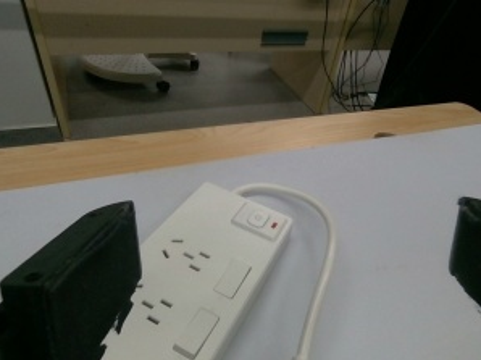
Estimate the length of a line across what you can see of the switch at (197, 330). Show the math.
Physical span ~ 2.8 cm
Endpoints: (183, 353), (209, 311)
Span in pixels = sqrt((209 - 183)**2 + (353 - 311)**2) = 49 px
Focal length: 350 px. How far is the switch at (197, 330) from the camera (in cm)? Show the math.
Depth = focal length * physical span / span in pixels = 350 * 2.8 / 49 = 20.0 cm
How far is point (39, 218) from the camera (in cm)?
28.0
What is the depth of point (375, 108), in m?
1.595
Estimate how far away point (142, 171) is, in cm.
34.1
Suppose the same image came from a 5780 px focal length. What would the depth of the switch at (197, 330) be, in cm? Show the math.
Depth = focal length * physical span / span in pixels = 5780 * 2.8 / 49 = 330.3 cm
